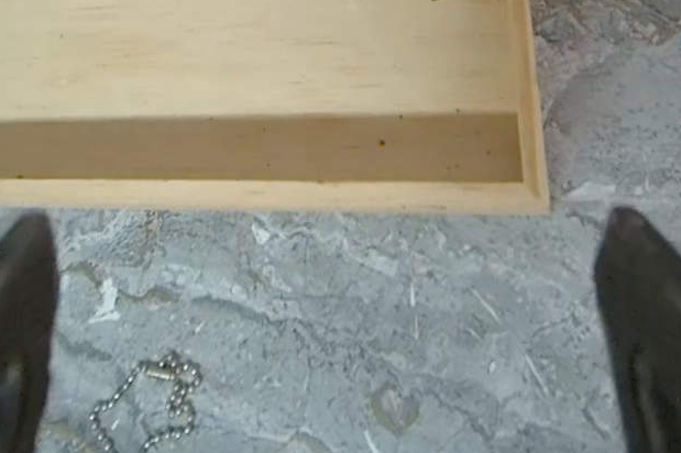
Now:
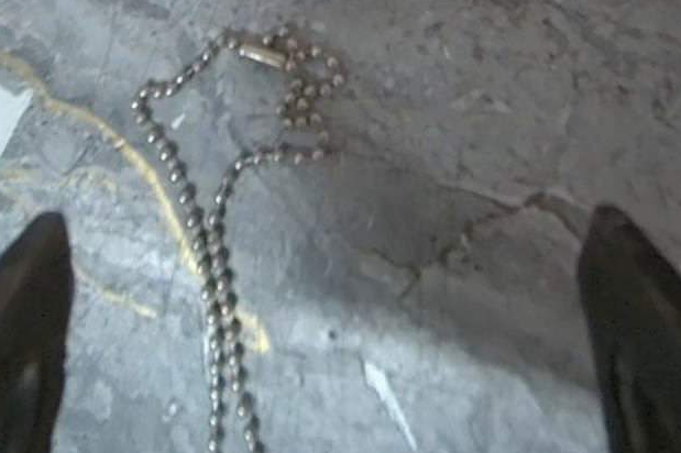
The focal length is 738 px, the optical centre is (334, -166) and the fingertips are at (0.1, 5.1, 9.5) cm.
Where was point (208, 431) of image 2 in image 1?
out of view
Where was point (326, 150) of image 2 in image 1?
[191, 427]
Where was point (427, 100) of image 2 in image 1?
[241, 386]
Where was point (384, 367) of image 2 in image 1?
out of view
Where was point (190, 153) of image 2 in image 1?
[120, 443]
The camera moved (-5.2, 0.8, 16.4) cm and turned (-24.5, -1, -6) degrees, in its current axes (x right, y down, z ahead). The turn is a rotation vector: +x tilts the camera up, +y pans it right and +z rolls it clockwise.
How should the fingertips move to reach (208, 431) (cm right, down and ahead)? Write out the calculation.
Same point in image 1: out of view, so can't triangulate
Depth by eye ≈ 12.8 cm
Right of the camera ≈ -2.2 cm
Down from the camera ≈ 9.7 cm
From the fingertips = (right, down, depth) - fingertips = (-2.2, 9.7, 12.8) - (0.1, 5.1, 9.5) = (-2.3, 4.6, 3.3) cm
Would the fingertips close on that exact spot? no
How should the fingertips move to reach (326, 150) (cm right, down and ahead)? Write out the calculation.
Same point in image 1: (191, 427)
Lens distortion: small, but non-square pixels can throw off triangulation
Depth by eye ≈ 12.7 cm
Right of the camera ≈ -0.1 cm
Down from the camera ≈ 5.1 cm
From the fingertips = (right, down, depth) - fingertips = (-0.1, 5.1, 12.7) - (0.1, 5.1, 9.5) = (-0.2, 0.0, 3.2) cm
Would the fingertips close on that exact spot? no
